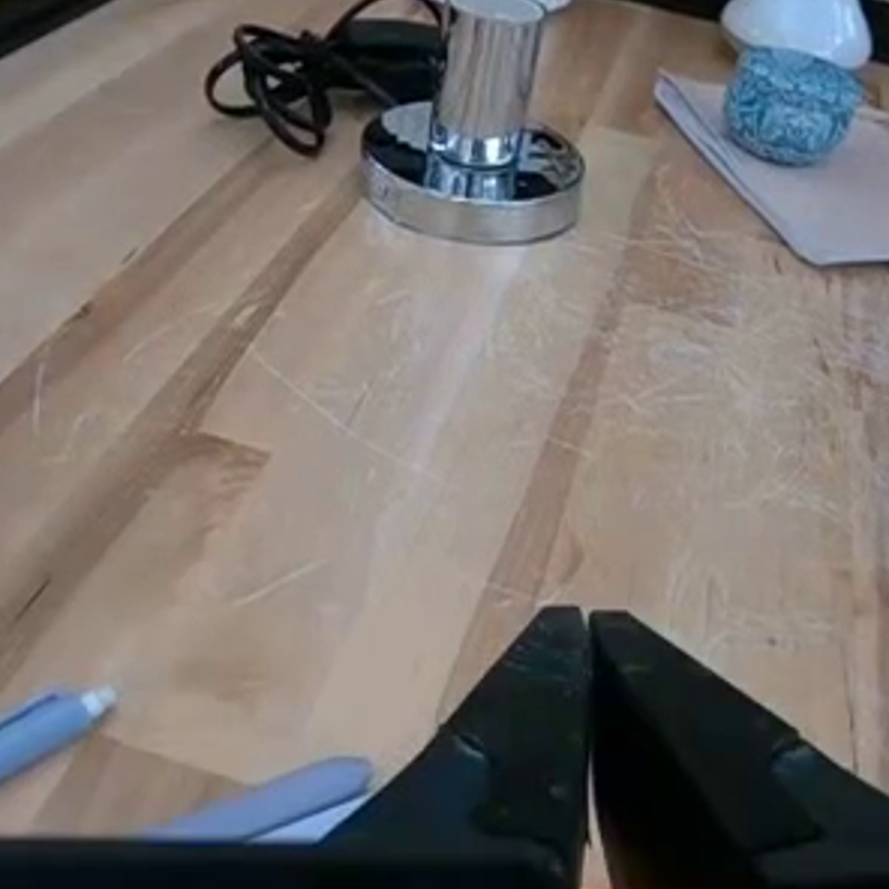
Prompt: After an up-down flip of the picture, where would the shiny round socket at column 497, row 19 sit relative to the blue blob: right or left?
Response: left

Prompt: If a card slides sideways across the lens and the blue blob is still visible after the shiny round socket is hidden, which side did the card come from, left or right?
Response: left

